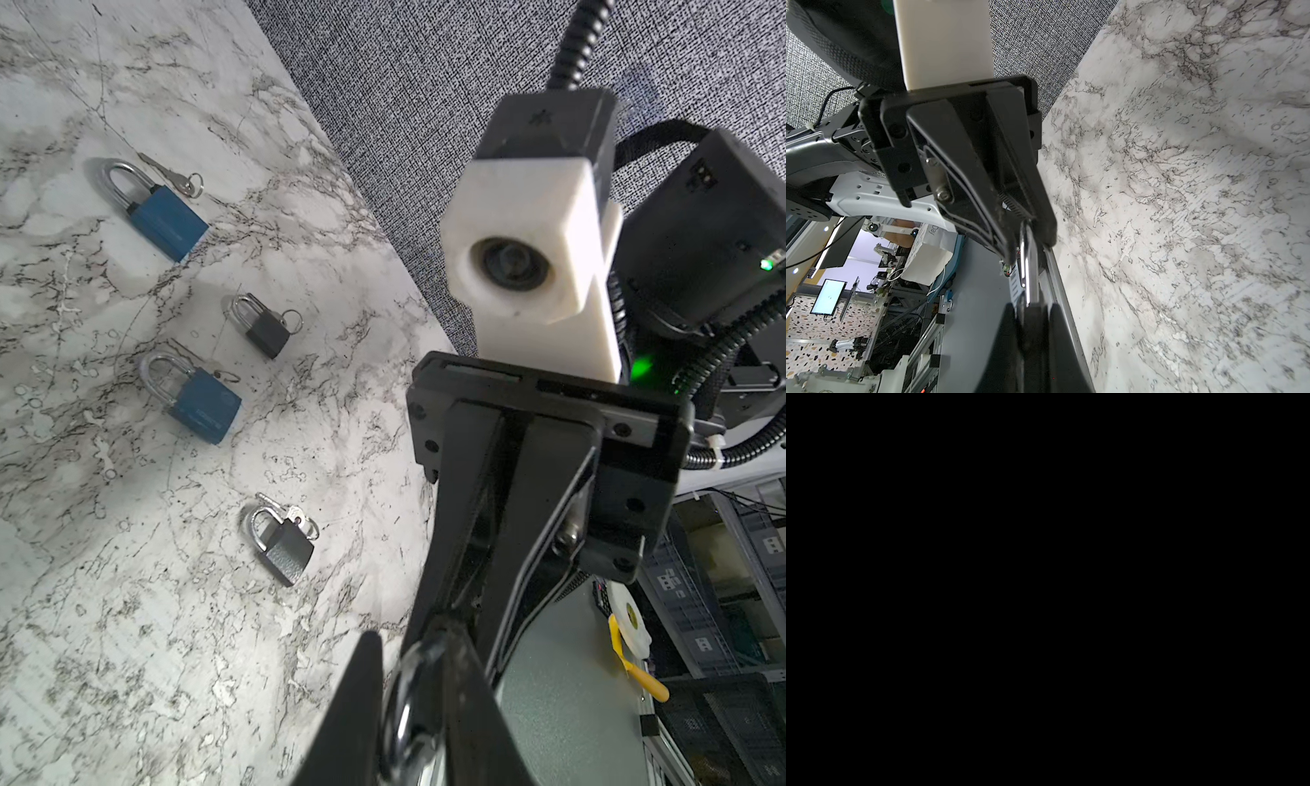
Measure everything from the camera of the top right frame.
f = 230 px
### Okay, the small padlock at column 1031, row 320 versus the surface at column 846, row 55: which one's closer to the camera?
The small padlock at column 1031, row 320.

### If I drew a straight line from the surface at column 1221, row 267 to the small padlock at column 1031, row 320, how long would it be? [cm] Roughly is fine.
19 cm.

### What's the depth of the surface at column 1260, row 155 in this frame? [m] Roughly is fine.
0.20 m.

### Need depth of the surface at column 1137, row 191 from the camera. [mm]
288 mm.

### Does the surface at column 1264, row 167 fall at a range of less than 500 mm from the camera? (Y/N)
Y.

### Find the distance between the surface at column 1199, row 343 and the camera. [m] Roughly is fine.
0.19 m.

